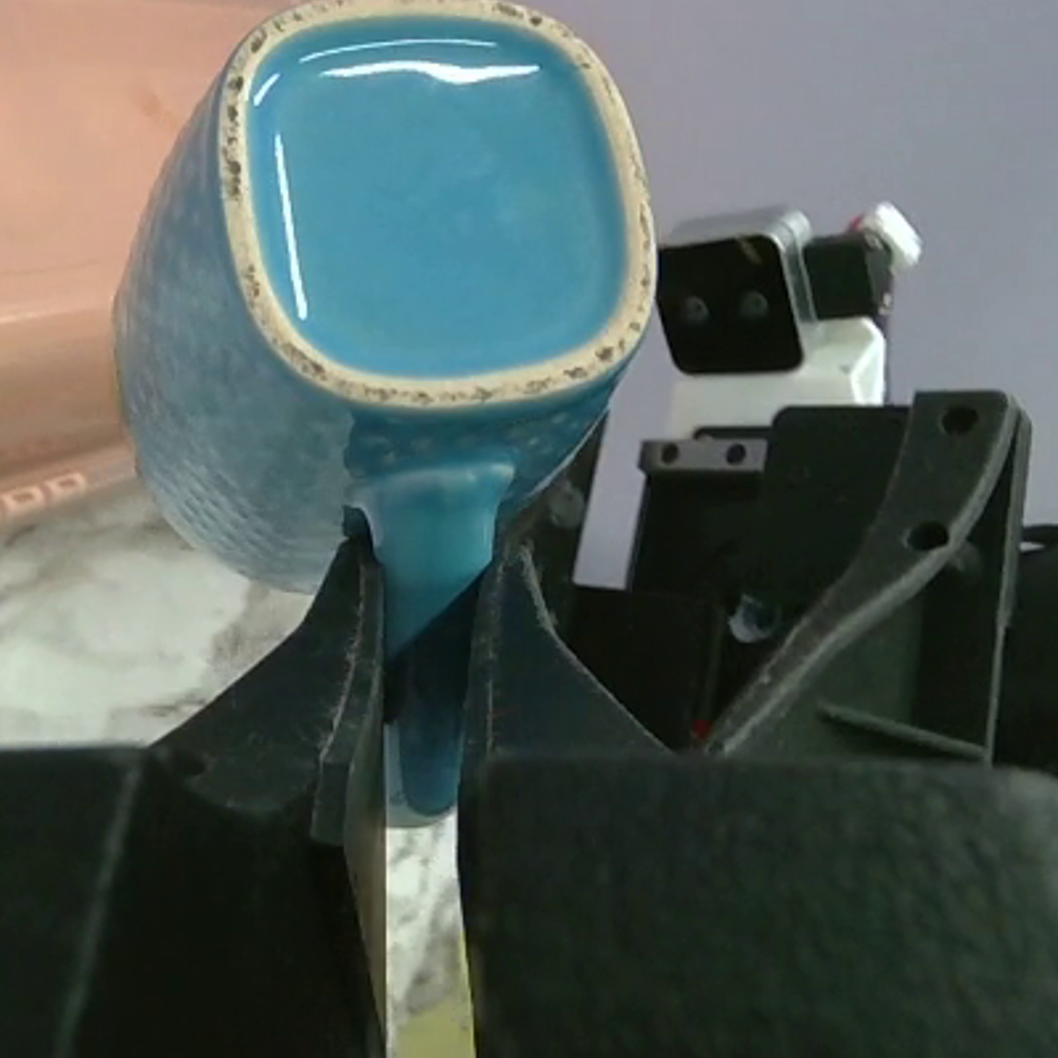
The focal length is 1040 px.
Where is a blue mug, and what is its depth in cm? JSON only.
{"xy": [384, 297], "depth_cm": 11.5}
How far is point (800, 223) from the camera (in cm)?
28.2
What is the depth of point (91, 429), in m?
0.418
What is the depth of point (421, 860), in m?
0.046
